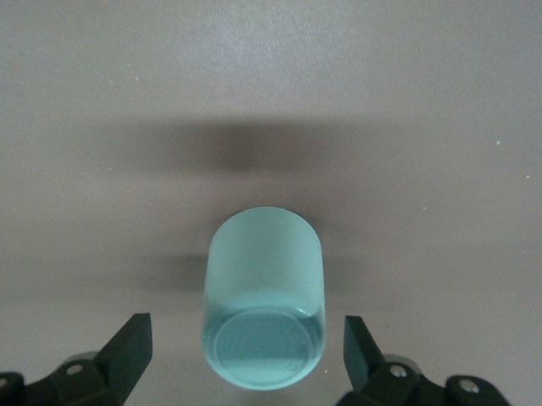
Query: Which is closer: the cup near x=264, y=287, the surface at x=99, y=381?
Result: Looking at the cup near x=264, y=287 and the surface at x=99, y=381, the camera sits closer to the surface at x=99, y=381.
Query: Am I right that the surface at x=513, y=85 is closer to the camera than the surface at x=338, y=373, or not?
Result: yes
Query: How long would a straight line from the cup near x=264, y=287 to the surface at x=481, y=177 be?
Result: The distance of the cup near x=264, y=287 from the surface at x=481, y=177 is about 15.9cm.
Query: Tell me how far into the scene the surface at x=181, y=189 sits, measured from the camera.
Result: From where the picture was taken, the surface at x=181, y=189 is about 20.5cm away.
Query: Give the depth of the surface at x=481, y=177 relative to the camera.
Result: Relative to the camera, the surface at x=481, y=177 sits at a depth of 20.6cm.
Query: Tell me the distance from the camera to the surface at x=97, y=75.
Result: Measured from the camera, the surface at x=97, y=75 is 18.2cm away.
